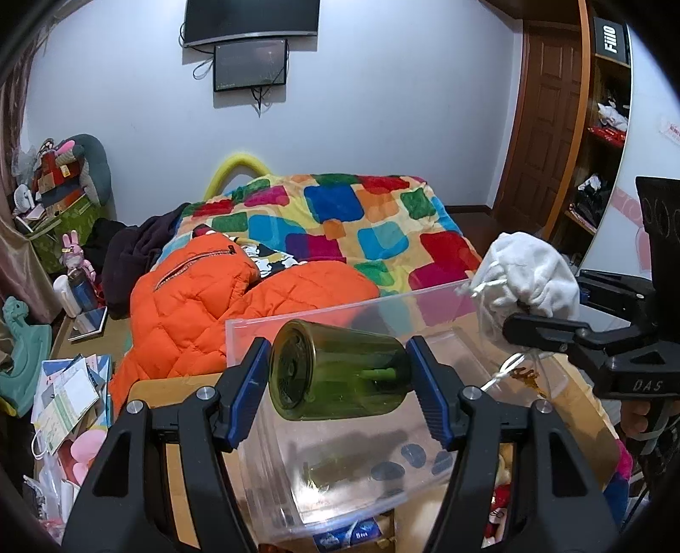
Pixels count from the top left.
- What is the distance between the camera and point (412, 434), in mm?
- Maybe 193mm.
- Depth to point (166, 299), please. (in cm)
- Looks like 29.8cm.
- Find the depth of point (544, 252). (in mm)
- The camera is 114mm from point (544, 252).
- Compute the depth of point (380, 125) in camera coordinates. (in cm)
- Estimated at 150.7cm.
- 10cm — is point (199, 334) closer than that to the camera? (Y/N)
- N
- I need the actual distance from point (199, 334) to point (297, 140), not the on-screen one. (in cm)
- approx 144.4cm
